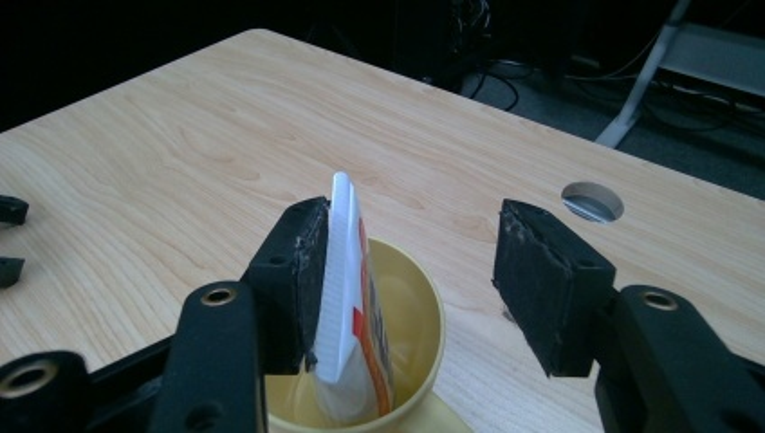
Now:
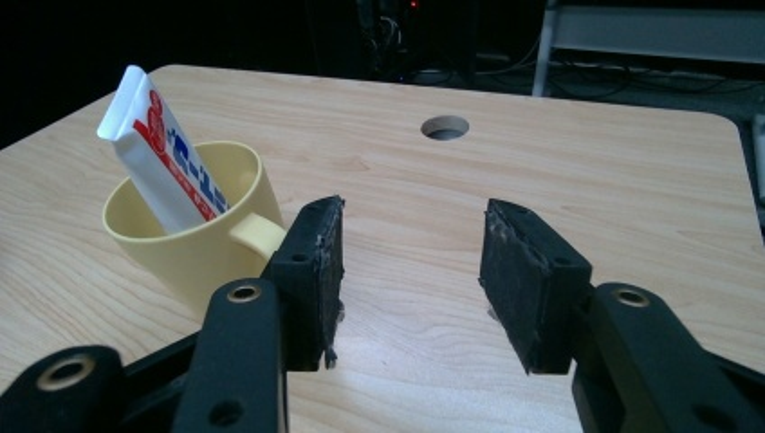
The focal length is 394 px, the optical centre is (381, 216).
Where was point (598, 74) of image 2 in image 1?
[696, 104]
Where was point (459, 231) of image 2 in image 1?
hidden
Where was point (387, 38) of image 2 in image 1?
[473, 19]
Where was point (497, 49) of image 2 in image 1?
[588, 52]
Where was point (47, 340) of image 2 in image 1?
hidden
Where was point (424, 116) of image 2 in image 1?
[564, 177]
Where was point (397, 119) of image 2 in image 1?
[531, 174]
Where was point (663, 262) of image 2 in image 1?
out of view
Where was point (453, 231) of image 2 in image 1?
hidden
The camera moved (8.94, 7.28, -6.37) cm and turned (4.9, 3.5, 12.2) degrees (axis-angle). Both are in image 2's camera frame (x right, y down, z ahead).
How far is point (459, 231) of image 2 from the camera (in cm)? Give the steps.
Same point in image 1: hidden, so can't triangulate
Estimated depth: about 29.7 cm
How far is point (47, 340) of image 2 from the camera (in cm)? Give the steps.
Same point in image 1: hidden, so can't triangulate
Estimated depth: about 27.5 cm
